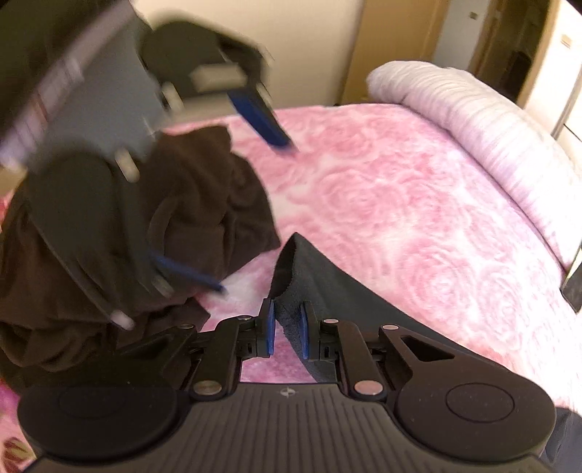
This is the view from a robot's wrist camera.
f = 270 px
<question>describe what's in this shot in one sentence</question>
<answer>A gripper is over a bed with a pink and white patterned cover, its fingertips at a dark grey cloth, with a heap of brown fabric on the left.</answer>
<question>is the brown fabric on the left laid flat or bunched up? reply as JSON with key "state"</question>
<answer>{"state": "bunched up"}</answer>
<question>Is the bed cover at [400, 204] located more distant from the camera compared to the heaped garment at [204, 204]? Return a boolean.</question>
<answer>true</answer>
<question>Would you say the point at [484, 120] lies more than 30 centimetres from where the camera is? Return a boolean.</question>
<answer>true</answer>
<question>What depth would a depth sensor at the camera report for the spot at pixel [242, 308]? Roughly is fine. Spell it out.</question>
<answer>twenty-two centimetres</answer>
